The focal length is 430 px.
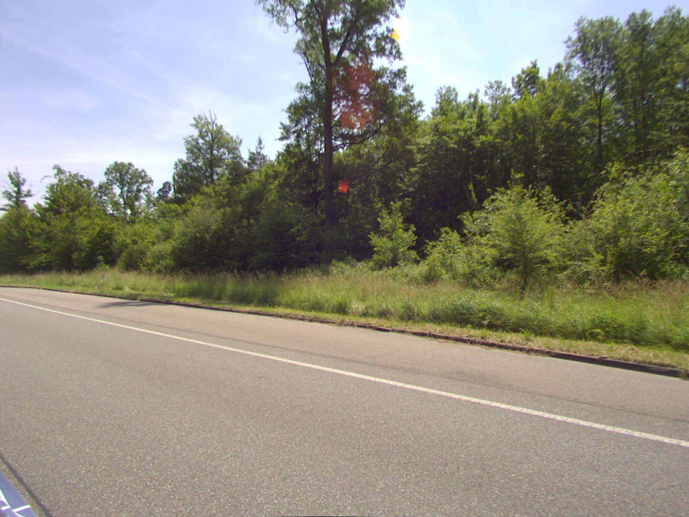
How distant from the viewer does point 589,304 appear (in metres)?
11.1

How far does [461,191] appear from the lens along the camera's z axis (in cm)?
2798

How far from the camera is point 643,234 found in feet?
42.0

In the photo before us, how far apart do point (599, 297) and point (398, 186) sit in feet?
61.0

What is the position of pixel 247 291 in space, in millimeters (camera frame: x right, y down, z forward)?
(-4146, 1350, 18239)

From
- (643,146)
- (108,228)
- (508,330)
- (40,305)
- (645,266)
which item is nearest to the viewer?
(508,330)

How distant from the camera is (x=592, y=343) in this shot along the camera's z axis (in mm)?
9228

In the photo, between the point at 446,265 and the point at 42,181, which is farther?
the point at 42,181

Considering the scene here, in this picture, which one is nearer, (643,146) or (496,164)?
(643,146)

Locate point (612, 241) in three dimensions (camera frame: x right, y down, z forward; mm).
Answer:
(8134, -491, 13395)

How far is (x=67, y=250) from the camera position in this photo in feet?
131

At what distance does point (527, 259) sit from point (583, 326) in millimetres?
7607

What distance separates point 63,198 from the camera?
40308 mm

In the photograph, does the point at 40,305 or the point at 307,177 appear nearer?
the point at 40,305

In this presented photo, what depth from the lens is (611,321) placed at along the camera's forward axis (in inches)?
366

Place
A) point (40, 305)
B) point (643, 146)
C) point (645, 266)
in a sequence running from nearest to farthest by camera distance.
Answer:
point (645, 266) < point (40, 305) < point (643, 146)

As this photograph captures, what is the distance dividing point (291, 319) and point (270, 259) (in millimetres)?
11996

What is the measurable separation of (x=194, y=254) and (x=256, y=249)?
6.49 m

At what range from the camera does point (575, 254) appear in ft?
50.0

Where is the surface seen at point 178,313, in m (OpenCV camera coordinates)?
(-5.18, 1.66, 13.22)

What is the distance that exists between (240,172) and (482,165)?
28.2 m

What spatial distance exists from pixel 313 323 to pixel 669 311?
7.70 metres

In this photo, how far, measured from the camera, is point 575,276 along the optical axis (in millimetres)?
13947
